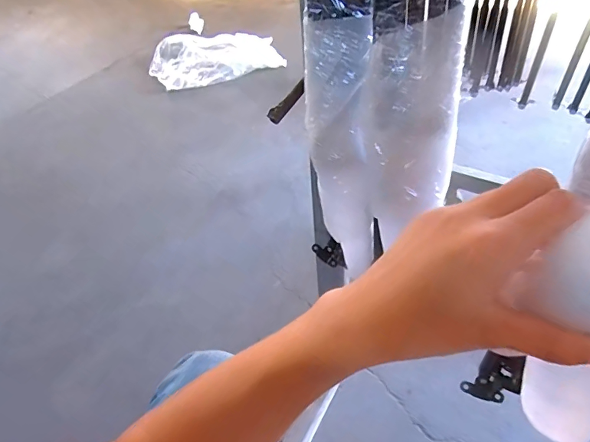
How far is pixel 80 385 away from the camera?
1045 millimetres

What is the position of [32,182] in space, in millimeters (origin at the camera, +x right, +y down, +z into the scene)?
(-786, -116, 1301)

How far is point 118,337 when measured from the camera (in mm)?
1079

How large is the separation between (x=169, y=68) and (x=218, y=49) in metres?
0.219

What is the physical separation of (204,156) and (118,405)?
761mm

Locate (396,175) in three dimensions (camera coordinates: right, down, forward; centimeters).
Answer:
(7.2, -3.2, 30.8)

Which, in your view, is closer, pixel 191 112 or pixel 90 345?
pixel 90 345

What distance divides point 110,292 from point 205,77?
100.7cm

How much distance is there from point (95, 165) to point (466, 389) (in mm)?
1306

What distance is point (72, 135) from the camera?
1.441 m

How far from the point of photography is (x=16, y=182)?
128.5cm

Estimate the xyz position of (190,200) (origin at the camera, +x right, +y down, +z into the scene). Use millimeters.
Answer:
(-309, -60, 1290)

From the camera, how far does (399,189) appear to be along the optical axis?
0.311m

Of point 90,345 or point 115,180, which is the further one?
point 115,180

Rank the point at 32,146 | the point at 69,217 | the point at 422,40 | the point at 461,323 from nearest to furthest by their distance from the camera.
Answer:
the point at 461,323 < the point at 422,40 < the point at 69,217 < the point at 32,146

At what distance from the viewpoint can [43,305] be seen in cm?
114.3

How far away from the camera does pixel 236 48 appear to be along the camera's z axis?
5.745ft

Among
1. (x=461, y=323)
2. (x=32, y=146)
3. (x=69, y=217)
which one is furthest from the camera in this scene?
(x=32, y=146)

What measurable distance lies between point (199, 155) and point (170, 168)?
10.3 centimetres

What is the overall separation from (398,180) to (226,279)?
0.911 meters

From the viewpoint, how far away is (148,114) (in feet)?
5.195

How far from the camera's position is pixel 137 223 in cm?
124.3
